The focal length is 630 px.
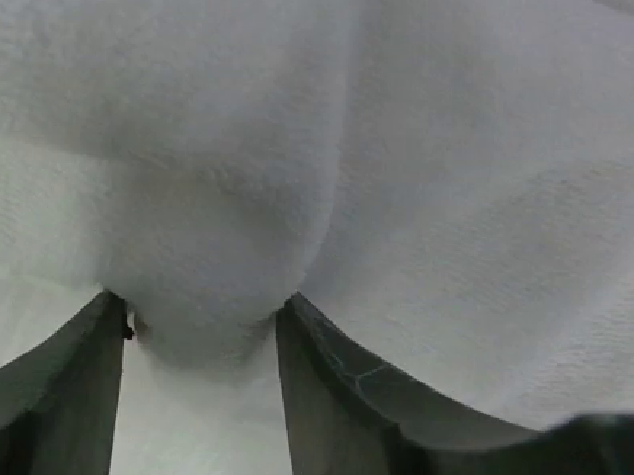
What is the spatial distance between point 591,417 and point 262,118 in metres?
0.10

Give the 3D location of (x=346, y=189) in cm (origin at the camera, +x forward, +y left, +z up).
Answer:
(14.1, -0.6, 1.1)

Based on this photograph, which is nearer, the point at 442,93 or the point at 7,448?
the point at 7,448

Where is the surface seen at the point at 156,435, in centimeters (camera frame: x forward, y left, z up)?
(16.9, 4.4, -5.5)

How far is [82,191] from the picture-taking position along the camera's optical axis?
0.422 feet

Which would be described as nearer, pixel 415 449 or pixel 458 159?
pixel 415 449

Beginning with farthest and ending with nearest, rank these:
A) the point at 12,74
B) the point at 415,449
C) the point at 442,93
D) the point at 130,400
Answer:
1. the point at 130,400
2. the point at 442,93
3. the point at 12,74
4. the point at 415,449

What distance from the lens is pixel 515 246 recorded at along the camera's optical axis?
159mm

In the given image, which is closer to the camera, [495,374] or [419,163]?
[419,163]

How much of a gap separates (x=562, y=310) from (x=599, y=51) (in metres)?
0.06

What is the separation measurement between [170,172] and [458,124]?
0.199ft

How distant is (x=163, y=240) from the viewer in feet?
0.44

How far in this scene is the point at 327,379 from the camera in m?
0.09

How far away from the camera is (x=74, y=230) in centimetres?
13.2

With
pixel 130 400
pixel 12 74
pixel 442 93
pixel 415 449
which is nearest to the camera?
pixel 415 449

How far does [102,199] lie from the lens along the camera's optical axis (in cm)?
13.0

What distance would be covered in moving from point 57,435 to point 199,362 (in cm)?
8.5

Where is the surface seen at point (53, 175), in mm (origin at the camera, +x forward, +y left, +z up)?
(126, 56, 13)

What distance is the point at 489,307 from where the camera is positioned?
166 mm

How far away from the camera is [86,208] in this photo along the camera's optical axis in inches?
5.12

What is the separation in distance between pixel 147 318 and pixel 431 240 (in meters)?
0.07

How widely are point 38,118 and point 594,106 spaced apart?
115mm

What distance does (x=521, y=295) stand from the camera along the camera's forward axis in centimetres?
16.6
